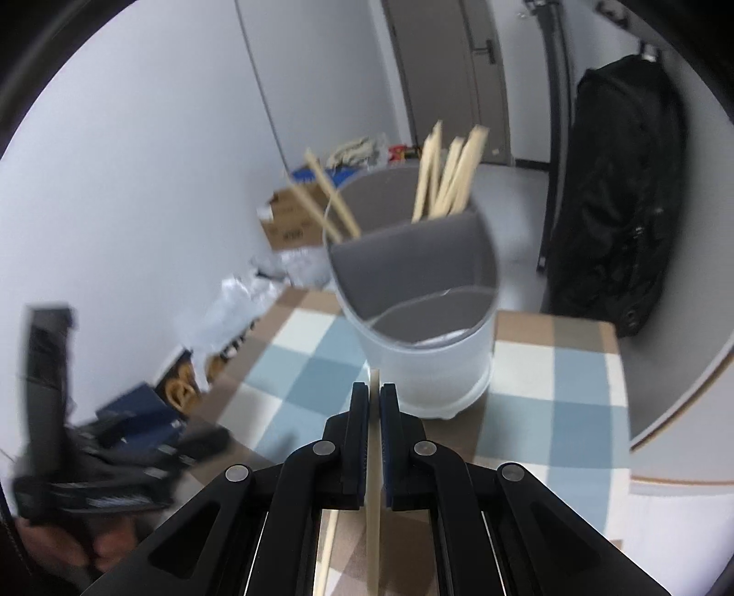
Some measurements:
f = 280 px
1. Give the depth of the spot at 602,426 relative to the camera.
About 17 centimeters
2. What's the 3D distance the spot at 474,367 to the spot at 225,419?
About 26 centimeters
3. Could you estimate how far the spot at 225,419 is from the camera?
About 26 centimeters
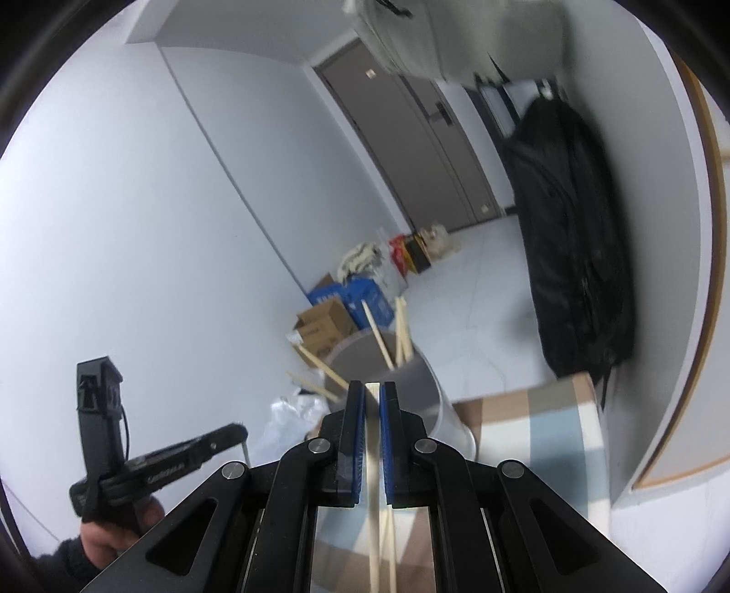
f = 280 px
4. Give the depth of the spot at 573,273 relative to the camera.
About 27 centimeters
5. What's the 3D distance the spot at 482,126 to the spot at 557,233?
About 211 centimeters
6. Could you estimate how far the spot at 186,320 is from the camera?
About 92 centimeters
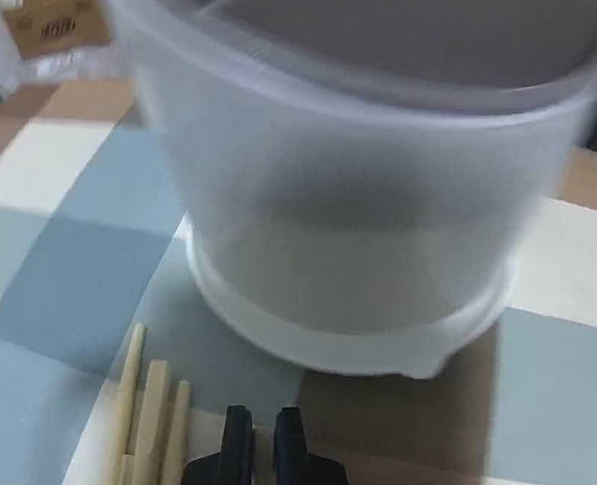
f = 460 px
7. Give the depth of the spot at 506,176 relative to the camera.
About 7 centimeters
8. What's the 3D distance the spot at 506,176 to the spot at 54,399?
About 15 centimeters
9. Could you estimate how far the spot at 211,255 is from the camera?
About 12 centimeters
